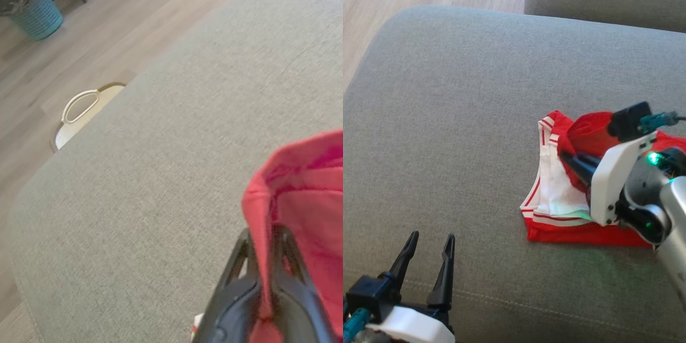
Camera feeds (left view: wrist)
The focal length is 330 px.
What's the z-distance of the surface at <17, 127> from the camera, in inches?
60.6in
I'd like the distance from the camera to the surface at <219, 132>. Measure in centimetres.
27.8cm
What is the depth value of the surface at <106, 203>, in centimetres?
31.1cm
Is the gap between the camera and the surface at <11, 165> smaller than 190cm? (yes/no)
yes
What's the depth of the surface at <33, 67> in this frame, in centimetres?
182.3cm
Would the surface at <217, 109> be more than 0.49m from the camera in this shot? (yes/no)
no
